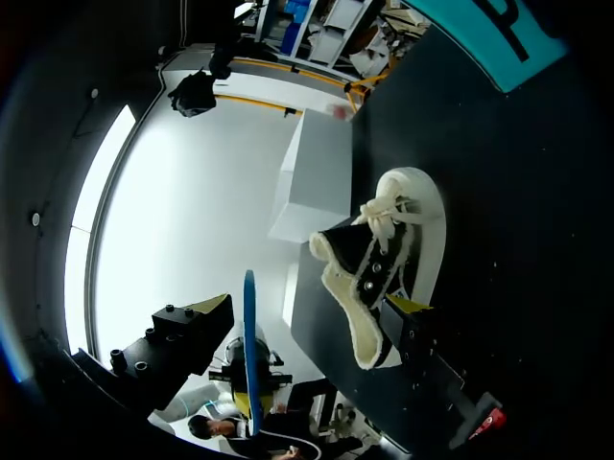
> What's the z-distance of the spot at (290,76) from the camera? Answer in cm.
About 170 centimetres
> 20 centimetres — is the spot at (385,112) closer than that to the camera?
No
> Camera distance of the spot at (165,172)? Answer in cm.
About 146 centimetres
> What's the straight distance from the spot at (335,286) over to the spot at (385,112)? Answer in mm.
About 357 millimetres
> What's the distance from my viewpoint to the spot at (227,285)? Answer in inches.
About 58 inches
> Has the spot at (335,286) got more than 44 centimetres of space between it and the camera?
No
